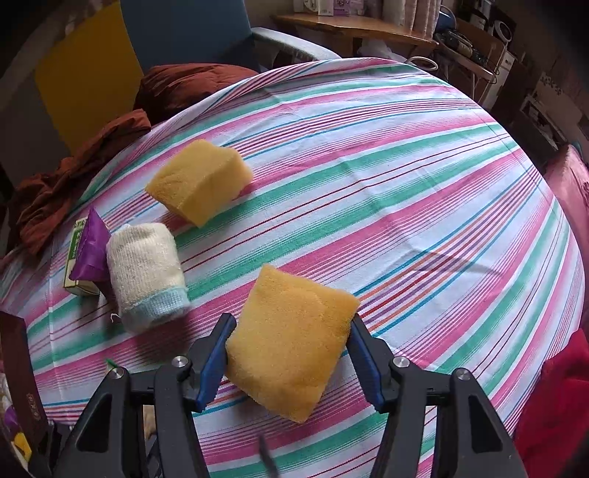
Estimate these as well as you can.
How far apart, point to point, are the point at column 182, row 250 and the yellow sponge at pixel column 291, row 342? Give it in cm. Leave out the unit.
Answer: 10.5
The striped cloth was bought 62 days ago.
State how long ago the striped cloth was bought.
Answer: 62 days ago
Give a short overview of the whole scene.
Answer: A black two-jawed gripper reaches over a round surface covered in a striped cloth of pink, green, blue and white. Two yellowish sponge-like blocks, a whitish knitted item and a small purple object are on the cloth. Reddish-brown fabric and a chair back are visible at the top left.
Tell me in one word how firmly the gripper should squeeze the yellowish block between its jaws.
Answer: Gently
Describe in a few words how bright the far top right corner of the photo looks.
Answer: Dim and shadowy
